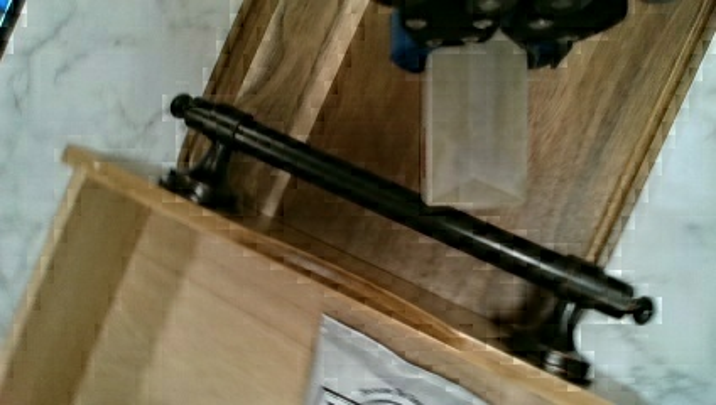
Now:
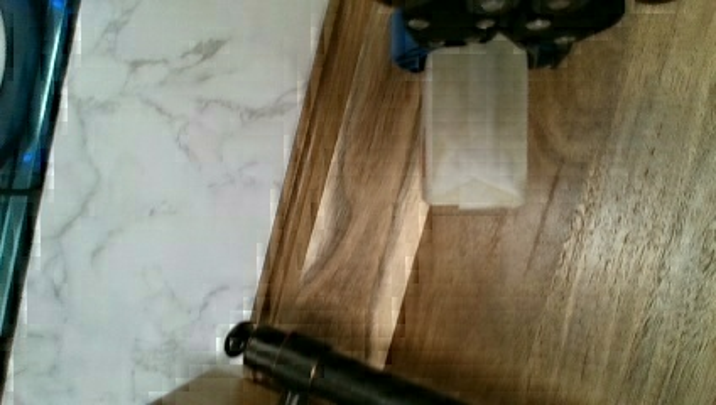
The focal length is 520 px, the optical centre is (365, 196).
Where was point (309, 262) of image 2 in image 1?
[244, 89]
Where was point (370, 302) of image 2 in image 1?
[287, 125]
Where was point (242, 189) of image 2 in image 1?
[197, 32]
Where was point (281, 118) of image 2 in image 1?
out of view
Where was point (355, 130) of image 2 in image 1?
out of view
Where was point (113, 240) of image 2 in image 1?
[77, 61]
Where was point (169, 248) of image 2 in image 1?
[126, 73]
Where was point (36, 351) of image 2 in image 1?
out of view
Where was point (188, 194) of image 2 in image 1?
[150, 31]
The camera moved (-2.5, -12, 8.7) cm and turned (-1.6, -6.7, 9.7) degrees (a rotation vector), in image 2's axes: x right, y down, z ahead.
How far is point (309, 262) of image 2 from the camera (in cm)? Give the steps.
In image 1: (244, 89)
Lens distortion: small
Without the rotation = (244, 89) rotated by (1.6, 6.7, -9.7) degrees = (289, 93)
Shift in y = 93 - 262 = -169 px
Pixels from centre = 93 - 196 = -103 px
Depth = (focal length * move down - pixels from centre * move ahead) / shift = (520 * (-12) - (-103) * 8.7) / (-169) = (-6240 - (-896.1)) / (-169) = -5343.9 / (-169) = 31.6 cm
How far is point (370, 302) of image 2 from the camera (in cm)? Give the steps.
In image 1: (287, 125)
Lens distortion: small
Without the rotation = (287, 125) rotated by (1.6, 6.7, -9.7) degrees = (336, 120)
Shift in y = 120 - 302 = -182 px
Pixels from centre = 120 - 196 = -76 px
Depth = (focal length * move down - pixels from centre * move ahead) / shift = (520 * (-12) - (-76) * 8.7) / (-182) = (-6240 - (-661.2)) / (-182) = -5578.8 / (-182) = 30.7 cm
